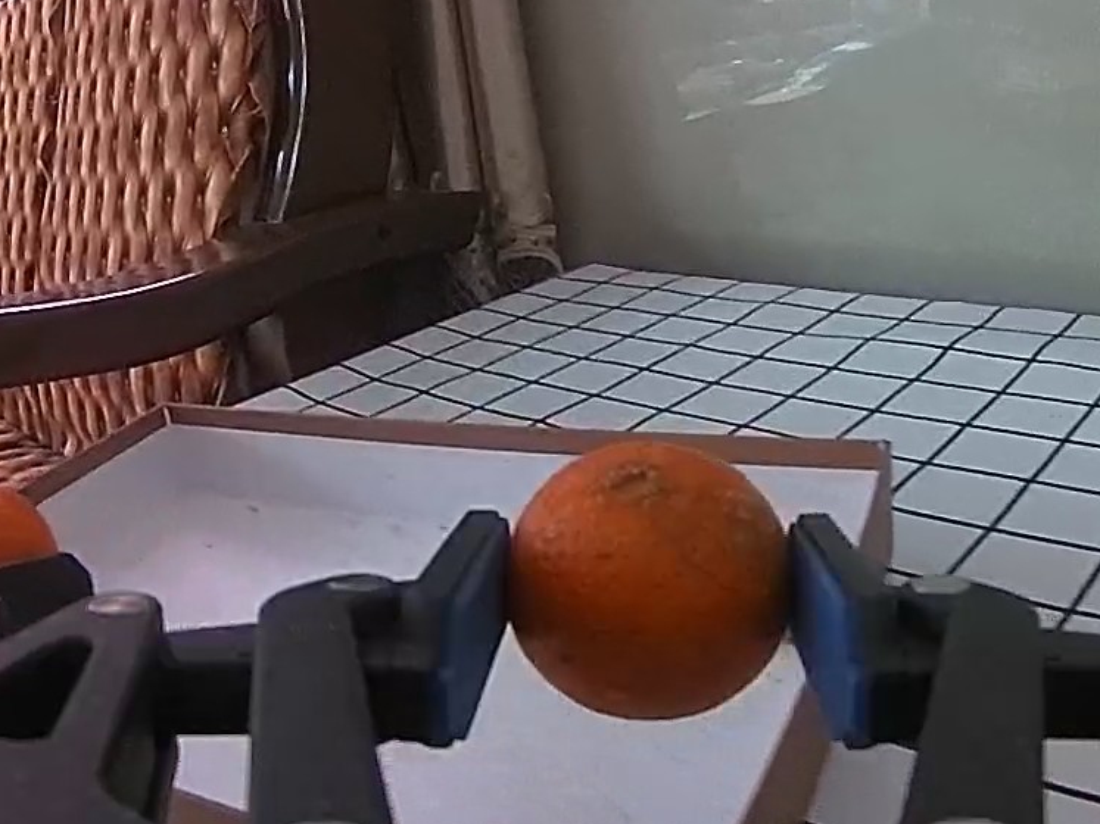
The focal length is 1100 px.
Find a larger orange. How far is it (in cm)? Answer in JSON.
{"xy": [647, 590], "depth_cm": 11.8}
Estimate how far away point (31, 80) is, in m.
1.117
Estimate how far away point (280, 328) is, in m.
0.730
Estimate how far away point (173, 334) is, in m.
0.634
